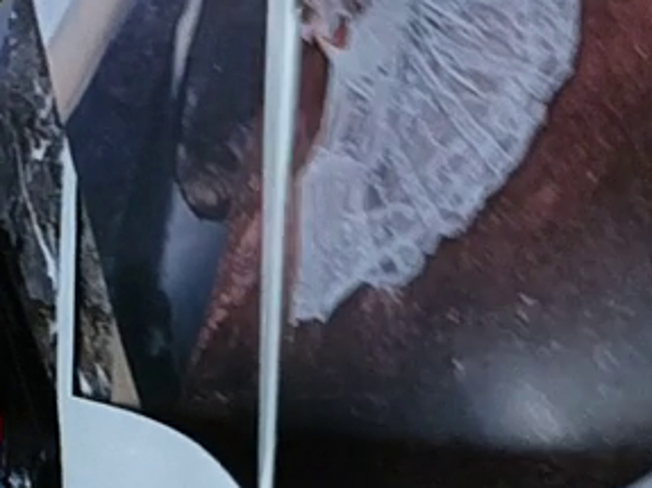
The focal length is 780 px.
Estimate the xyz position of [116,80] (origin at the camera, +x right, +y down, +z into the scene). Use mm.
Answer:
(-80, -65, 291)

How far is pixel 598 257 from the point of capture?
0.13 metres

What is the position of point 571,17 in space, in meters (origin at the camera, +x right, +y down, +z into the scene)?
(0.046, -0.042, 0.136)

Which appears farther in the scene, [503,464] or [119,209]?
[119,209]

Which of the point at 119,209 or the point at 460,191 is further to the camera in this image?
the point at 119,209

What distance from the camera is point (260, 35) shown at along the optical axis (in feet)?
0.71

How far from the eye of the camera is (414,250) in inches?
6.50

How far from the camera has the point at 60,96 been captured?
1.104 ft

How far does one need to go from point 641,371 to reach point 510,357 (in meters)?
0.03

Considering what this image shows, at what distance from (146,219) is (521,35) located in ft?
0.51

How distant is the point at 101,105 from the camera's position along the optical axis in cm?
30.1

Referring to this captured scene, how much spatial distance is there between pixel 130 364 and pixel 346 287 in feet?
0.38

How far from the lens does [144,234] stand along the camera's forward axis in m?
0.26

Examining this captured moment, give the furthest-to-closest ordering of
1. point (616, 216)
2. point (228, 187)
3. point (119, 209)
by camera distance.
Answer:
1. point (119, 209)
2. point (228, 187)
3. point (616, 216)

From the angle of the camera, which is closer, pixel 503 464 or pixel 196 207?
pixel 503 464

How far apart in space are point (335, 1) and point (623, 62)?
86 mm

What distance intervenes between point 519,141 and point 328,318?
0.217 feet

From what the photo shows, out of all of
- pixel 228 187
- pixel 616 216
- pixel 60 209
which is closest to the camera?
pixel 616 216

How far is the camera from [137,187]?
269mm

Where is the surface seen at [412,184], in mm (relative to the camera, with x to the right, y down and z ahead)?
(19, -13, 168)

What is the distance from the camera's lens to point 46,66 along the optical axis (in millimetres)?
389

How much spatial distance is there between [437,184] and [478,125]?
1.6 cm

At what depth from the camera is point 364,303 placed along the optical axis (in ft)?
0.58
